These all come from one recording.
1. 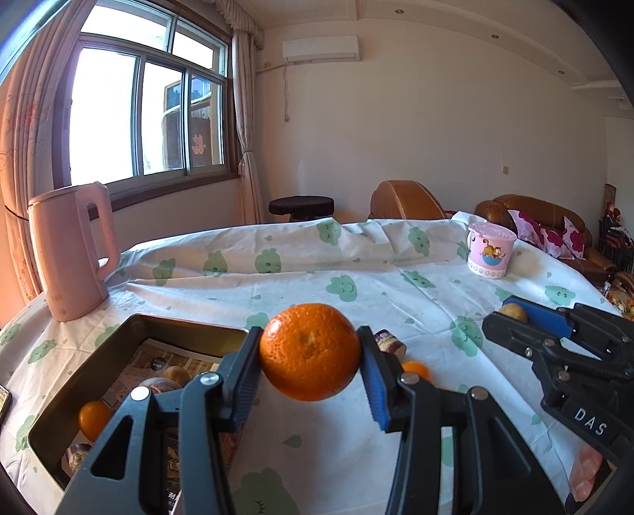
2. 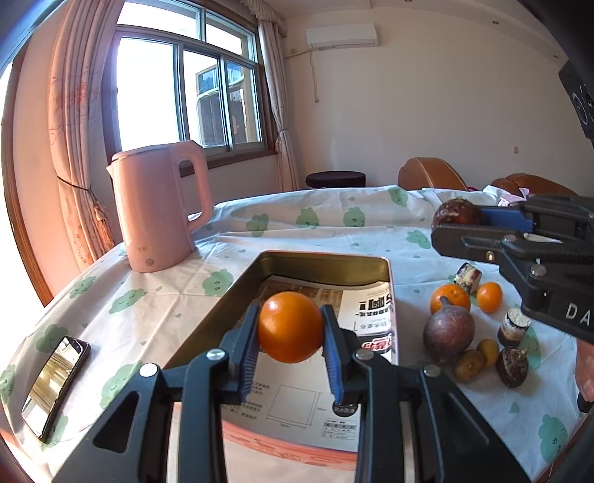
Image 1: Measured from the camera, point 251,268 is 0.40 m away.
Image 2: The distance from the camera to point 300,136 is 2.40 m.
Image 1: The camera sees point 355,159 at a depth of 2.26 m.
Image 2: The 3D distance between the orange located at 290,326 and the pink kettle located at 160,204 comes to 0.34 m.
